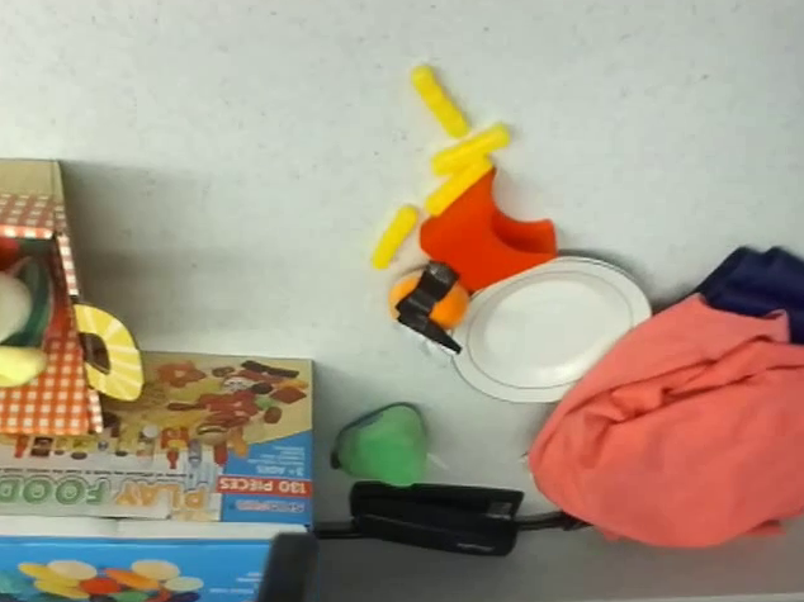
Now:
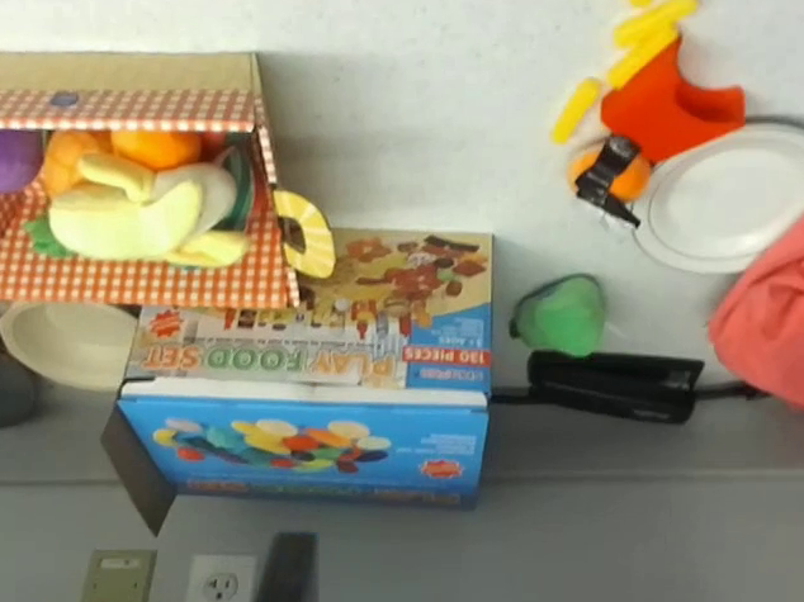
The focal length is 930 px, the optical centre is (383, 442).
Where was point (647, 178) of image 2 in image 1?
[466, 305]
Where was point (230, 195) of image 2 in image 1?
[24, 307]
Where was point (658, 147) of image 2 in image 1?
[476, 276]
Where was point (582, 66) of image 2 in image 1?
[401, 192]
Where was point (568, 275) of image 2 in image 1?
[390, 403]
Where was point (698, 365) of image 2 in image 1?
[517, 496]
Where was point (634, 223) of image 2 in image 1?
[455, 350]
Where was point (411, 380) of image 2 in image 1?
[226, 513]
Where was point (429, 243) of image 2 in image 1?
[246, 368]
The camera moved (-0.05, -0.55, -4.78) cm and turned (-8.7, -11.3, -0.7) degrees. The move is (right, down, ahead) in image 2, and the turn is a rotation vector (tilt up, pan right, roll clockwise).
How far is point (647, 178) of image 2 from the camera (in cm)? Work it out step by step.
In image 1: (466, 305)
Lens distortion: small
With the camera's turn undone = (466, 305) rotated by (8.7, 11.3, 0.7) degrees = (666, 150)
Shift in y = 150 - 178 = -28 px
Pixels from centre = 150 - 442 = -292 px
Depth = (focal length · move down - pixels from centre · move ahead) / shift = (930 · (-0.55) - (-292) · (-4.78)) / (-28) = (-511.5 - 1395.76) / (-28) = -1907.26 / (-28) = 68.1 cm
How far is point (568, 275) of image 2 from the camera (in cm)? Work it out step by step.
In image 1: (390, 403)
Lens distortion: small
With the camera's turn undone = (390, 403) rotated by (8.7, 11.3, 0.7) degrees = (580, 258)
Shift in y = 258 - 275 = -17 px
Pixels from centre = 258 - 442 = -184 px
Depth = (focal length · move down - pixels from centre · move ahead) / shift = (930 · (-0.55) - (-184) · (-4.78)) / (-17) = (-511.5 - 879.52) / (-17) = -1391.02 / (-17) = 81.8 cm
